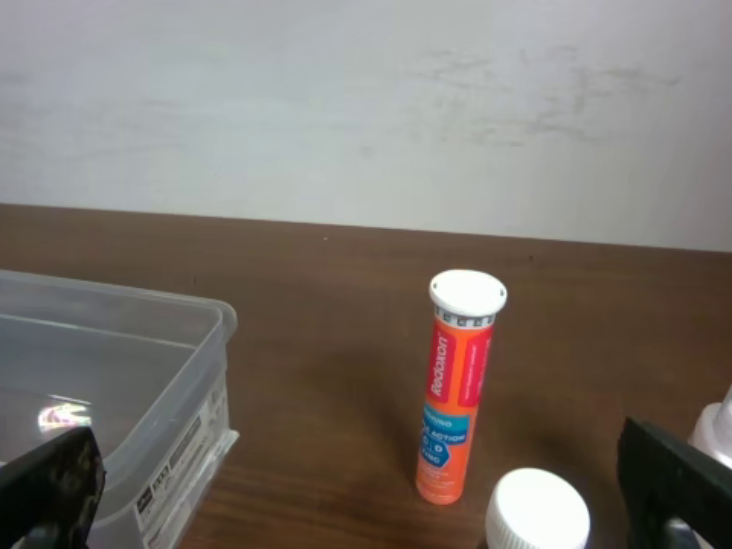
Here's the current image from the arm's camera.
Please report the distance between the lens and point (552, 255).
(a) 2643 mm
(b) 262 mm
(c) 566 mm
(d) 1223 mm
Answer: c
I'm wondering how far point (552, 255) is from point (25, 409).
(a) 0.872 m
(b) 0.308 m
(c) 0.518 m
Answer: c
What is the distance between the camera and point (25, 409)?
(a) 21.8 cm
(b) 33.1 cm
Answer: b
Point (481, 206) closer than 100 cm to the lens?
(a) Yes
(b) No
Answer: a
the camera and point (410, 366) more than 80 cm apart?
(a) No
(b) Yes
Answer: a
